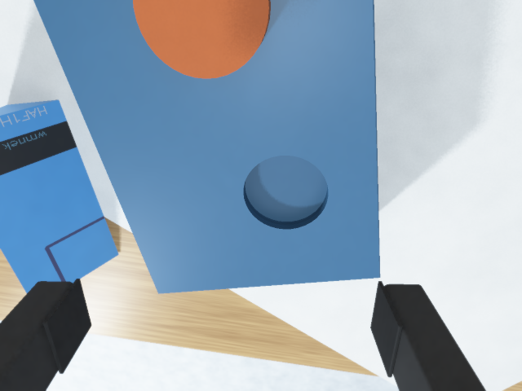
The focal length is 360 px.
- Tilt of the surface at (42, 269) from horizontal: 56 deg
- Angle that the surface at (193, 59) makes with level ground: 0 deg
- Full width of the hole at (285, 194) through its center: 3.5 cm
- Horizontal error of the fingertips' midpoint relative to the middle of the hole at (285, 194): 1.6 cm
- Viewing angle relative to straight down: 30 deg
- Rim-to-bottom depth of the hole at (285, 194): 0.6 cm
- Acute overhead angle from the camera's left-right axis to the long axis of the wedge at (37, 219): 83 deg
